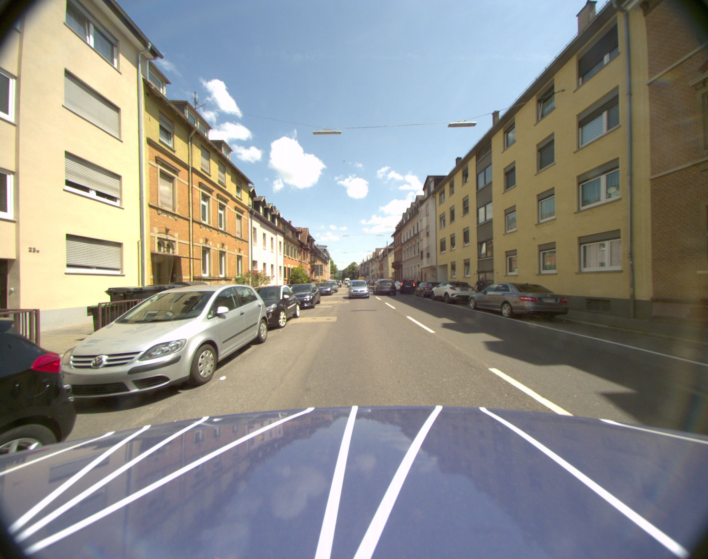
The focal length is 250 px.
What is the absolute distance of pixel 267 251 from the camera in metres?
26.5

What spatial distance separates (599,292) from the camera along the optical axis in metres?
10.3

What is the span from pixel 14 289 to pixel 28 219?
2.03 metres

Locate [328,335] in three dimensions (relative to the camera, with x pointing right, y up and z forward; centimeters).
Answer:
(-83, -165, 777)

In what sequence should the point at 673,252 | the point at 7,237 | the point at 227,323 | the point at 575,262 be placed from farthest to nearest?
the point at 575,262
the point at 673,252
the point at 7,237
the point at 227,323

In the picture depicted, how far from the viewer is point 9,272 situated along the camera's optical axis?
6993 millimetres

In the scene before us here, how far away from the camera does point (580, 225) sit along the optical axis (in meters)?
11.1

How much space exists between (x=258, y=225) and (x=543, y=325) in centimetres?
2313

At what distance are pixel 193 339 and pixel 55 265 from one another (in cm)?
821

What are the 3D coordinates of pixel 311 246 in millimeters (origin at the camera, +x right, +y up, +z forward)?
(-8553, 7111, 48731)

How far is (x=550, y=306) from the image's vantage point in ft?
29.7

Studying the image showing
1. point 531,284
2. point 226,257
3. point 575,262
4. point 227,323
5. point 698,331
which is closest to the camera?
point 227,323

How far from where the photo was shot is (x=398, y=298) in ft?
71.9

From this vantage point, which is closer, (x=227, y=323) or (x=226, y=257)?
(x=227, y=323)

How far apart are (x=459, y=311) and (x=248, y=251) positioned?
1772cm

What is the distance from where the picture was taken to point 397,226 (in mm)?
56019

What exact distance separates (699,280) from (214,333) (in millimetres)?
12939

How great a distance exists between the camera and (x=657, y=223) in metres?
8.33

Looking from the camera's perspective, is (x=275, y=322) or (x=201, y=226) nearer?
(x=275, y=322)

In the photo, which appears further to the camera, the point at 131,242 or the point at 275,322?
the point at 131,242

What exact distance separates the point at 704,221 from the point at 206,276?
21232 mm

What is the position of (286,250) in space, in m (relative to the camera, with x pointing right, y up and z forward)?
(-9.55, 4.34, 34.32)

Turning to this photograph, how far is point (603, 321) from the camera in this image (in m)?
9.54
